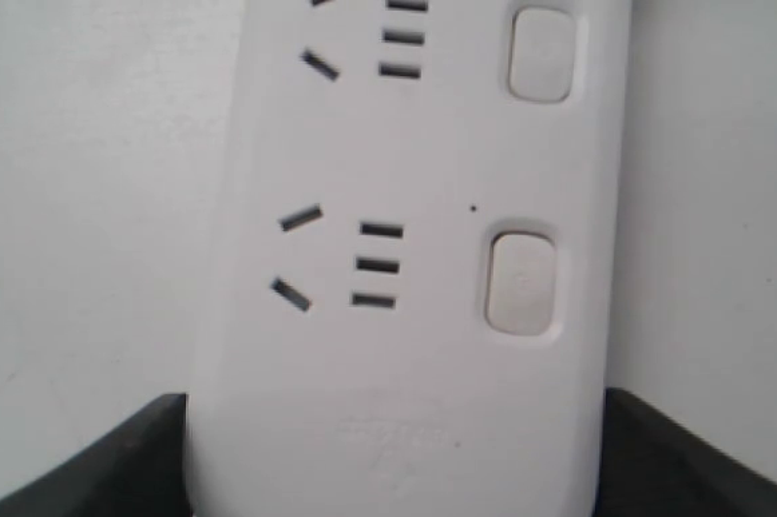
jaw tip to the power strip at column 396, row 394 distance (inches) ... 0.8
